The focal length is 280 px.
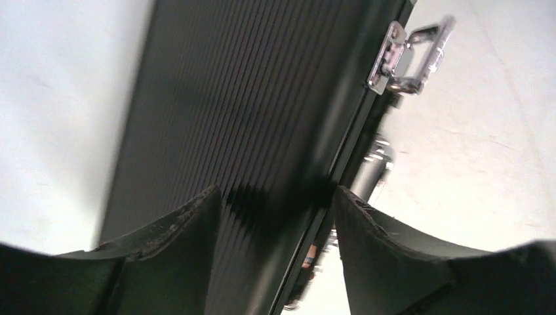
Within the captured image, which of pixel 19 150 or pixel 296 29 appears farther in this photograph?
pixel 19 150

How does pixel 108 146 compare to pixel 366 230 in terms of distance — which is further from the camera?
pixel 108 146

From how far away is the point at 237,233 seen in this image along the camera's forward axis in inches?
5.74

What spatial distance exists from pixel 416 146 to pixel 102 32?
35.3 cm

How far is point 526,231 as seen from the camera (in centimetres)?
30.5

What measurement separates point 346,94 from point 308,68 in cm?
2.1

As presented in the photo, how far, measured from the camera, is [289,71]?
13.2 cm

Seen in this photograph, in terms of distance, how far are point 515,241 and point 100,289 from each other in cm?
39.5

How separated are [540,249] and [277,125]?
10.9 cm

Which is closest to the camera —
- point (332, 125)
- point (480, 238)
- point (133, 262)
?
point (133, 262)

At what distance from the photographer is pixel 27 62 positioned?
0.309 meters

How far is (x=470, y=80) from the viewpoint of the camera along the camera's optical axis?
278mm

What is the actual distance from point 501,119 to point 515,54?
62 mm

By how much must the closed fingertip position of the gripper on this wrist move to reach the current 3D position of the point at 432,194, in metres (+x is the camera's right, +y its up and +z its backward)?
(0.167, -0.021, -0.155)

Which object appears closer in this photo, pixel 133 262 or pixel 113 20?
pixel 133 262

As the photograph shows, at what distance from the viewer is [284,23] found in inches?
5.23

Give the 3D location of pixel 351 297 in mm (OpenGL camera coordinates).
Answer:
(29, -56, -114)

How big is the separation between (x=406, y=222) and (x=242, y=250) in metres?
0.234

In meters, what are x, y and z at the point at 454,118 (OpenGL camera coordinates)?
(0.179, 0.041, -0.286)

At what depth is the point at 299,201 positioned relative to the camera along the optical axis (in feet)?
0.434

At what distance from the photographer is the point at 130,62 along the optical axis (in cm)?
29.9

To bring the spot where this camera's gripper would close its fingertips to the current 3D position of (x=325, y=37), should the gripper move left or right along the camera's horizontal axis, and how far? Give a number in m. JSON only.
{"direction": "right", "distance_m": 0.022}

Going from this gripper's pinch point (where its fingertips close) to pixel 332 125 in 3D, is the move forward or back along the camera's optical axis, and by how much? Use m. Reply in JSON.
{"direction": "back", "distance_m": 0.024}

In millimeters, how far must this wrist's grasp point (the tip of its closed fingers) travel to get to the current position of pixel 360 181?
180

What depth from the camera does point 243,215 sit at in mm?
144

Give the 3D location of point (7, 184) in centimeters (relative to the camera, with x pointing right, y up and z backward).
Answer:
(-33.3, -3.1, -34.2)

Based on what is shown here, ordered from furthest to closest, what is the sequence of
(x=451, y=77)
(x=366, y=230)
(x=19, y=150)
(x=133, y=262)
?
(x=19, y=150) → (x=451, y=77) → (x=366, y=230) → (x=133, y=262)
